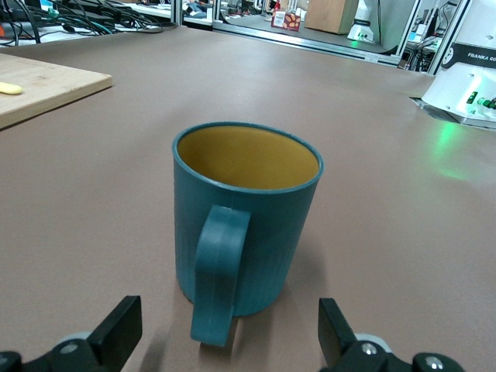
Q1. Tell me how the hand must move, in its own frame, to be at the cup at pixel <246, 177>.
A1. 0.8 cm to the right / 6.6 cm up / 4.6 cm forward

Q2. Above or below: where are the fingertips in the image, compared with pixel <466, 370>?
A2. Above

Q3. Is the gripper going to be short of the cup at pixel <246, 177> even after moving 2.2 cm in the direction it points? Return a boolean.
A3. True

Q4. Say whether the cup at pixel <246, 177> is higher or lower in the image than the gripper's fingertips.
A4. Higher

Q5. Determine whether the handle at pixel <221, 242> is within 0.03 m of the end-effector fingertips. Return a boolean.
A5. False

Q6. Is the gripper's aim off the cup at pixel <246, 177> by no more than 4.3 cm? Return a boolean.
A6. False

